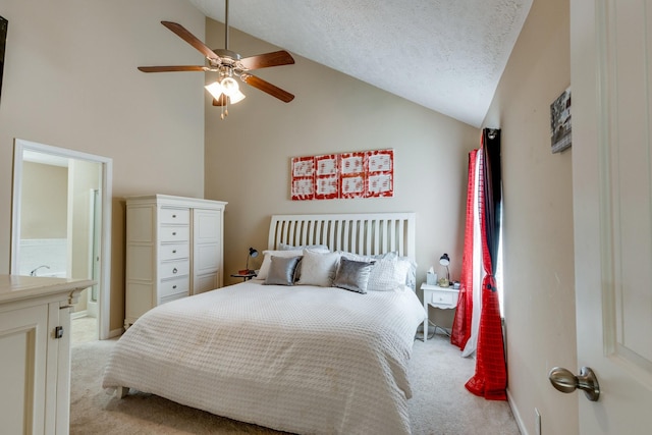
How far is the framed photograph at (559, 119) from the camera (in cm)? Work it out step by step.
Edges: (560, 94), (561, 152)
Physical span ≈ 22.4 cm
Span in the image = √((561 − 560)² + (152 − 94)²) = 58 px
Focal length ≈ 310 px
Depth = focal length × physical span ÷ span in the image = 310 × 22.4 ÷ 58 = 119.7 cm
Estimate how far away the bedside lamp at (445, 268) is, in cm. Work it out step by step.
Edges: (444, 252), (444, 287)
Physical span ≈ 38.1 cm
Span in the image = 287 − 252 = 35 px
Depth = focal length × physical span ÷ span in the image = 310 × 38.1 ÷ 35 = 337.5 cm
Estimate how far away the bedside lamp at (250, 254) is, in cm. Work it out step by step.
Edges: (254, 248), (242, 275)
Physical span ≈ 40.4 cm
Span in the image = √((254 − 242)² + (275 − 248)²) = 30 px
Depth = focal length × physical span ÷ span in the image = 310 × 40.4 ÷ 30 = 417.5 cm
